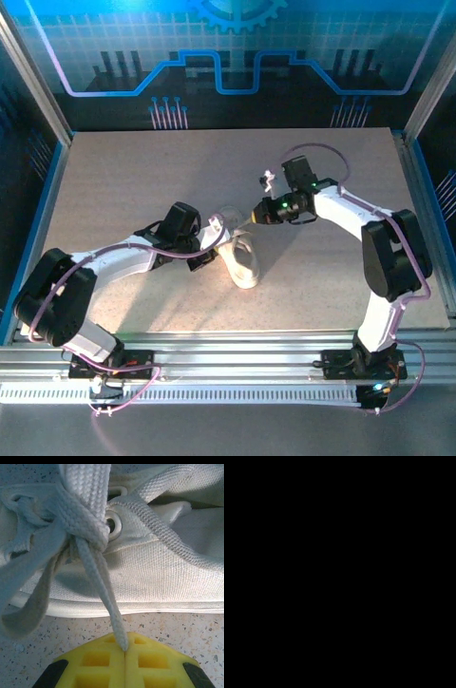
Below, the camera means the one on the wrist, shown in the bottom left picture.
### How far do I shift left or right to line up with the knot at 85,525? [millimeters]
Left 14 mm

